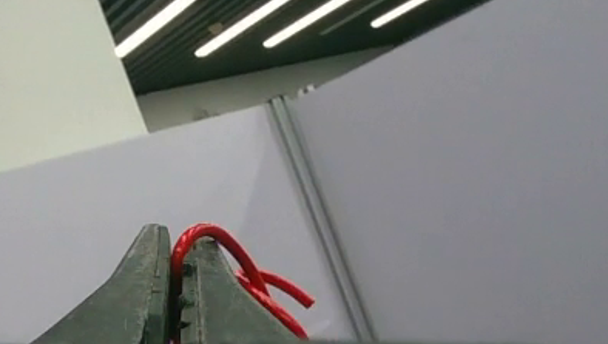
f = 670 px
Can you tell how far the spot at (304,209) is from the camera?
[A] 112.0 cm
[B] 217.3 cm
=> [A]
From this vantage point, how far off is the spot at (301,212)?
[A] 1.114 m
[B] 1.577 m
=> [A]
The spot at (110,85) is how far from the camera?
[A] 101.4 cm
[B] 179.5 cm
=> [A]
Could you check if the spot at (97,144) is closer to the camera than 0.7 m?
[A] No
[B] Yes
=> [A]
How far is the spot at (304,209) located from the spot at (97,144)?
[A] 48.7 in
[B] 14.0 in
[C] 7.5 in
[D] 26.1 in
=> [B]
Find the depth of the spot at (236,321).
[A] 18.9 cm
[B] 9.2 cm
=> [B]
